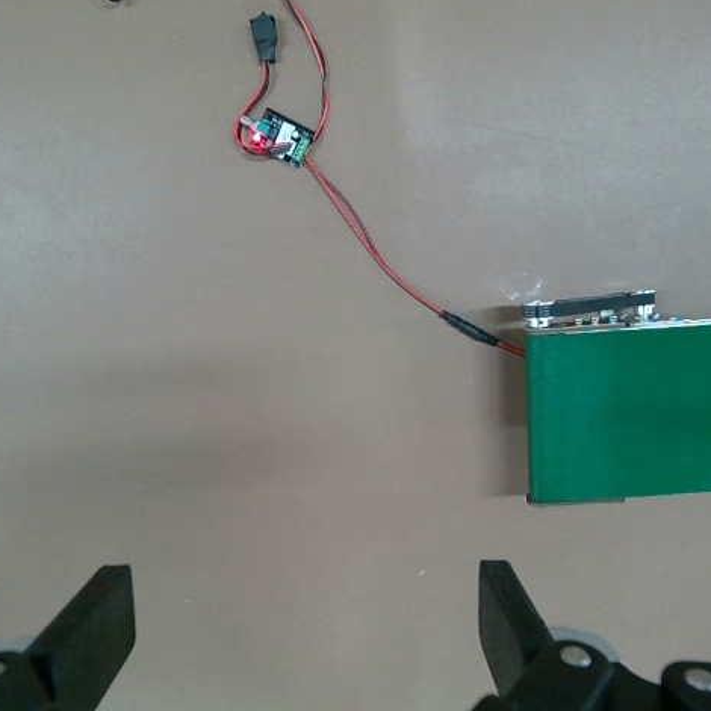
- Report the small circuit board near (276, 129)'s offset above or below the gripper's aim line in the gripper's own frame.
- up by 23.1cm
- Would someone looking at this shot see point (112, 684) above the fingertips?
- no
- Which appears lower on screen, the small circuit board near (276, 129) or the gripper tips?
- the gripper tips
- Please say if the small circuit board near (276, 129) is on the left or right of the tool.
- left
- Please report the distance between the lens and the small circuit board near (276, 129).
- 52.0cm
